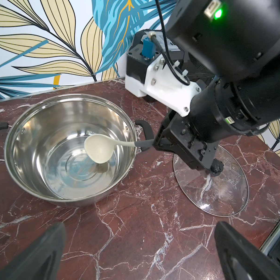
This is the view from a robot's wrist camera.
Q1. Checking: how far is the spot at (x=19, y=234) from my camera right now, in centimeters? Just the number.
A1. 31.8

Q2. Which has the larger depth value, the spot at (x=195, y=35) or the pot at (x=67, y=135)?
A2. pot at (x=67, y=135)

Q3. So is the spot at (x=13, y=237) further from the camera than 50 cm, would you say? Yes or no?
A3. No

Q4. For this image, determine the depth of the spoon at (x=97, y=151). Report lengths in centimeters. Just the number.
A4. 40.4

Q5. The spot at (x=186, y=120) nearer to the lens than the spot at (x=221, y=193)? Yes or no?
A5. Yes

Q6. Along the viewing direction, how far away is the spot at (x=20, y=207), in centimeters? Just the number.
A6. 34.4

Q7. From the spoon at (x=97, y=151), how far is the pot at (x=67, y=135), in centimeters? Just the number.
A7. 10.5

